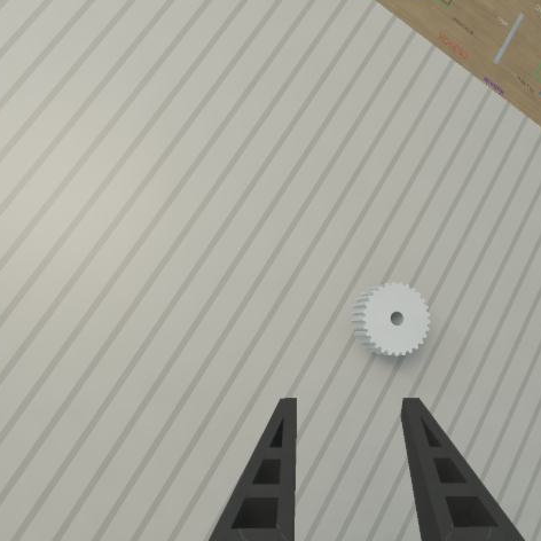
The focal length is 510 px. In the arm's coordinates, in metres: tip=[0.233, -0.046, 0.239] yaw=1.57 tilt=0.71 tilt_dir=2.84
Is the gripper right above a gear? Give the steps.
Gear: pixel (378, 319)
Where the gripper would land if lowered vertically: (250, 365)
Gap right in the image ≈ 0.070 m
Gap up in the image ≈ 0.026 m
Image right, in the arm's axes = (cos(yaw), sin(yaw)) = (cos(1.57), sin(1.57)) = (0.001, 1.000)
Image up, in the arm's axes = (-sin(yaw), cos(yaw)) = (-1.000, 0.001)
Move = gap right × image right + gap up × image up = 0.070 × (0.001, 1.000) + 0.026 × (-1.000, 0.001) = (-0.026, 0.070) m
Target = tip + move = (0.233, -0.046) + (-0.026, 0.070) = (0.207, 0.024) m
Distance to move = √((-0.026)² + 0.070²) = 0.075 m
Lined up (within 0.02 m)? 0.075 ≥ 0.02, so no
